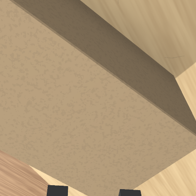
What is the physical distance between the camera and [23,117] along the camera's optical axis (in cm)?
17.6

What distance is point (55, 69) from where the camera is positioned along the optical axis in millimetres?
156

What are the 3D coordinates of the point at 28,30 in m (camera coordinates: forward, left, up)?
(0.142, 0.037, 0.036)

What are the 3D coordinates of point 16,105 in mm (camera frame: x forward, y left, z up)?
(170, 52, -5)

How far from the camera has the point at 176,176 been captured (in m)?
0.35

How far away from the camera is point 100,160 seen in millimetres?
201

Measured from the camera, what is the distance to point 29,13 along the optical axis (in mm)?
137

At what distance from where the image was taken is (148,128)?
184mm

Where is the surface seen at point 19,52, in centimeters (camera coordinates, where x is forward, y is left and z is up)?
(14.9, 4.3, 2.6)

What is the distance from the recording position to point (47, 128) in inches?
7.16

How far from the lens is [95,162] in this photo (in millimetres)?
202

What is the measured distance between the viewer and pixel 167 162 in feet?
0.67
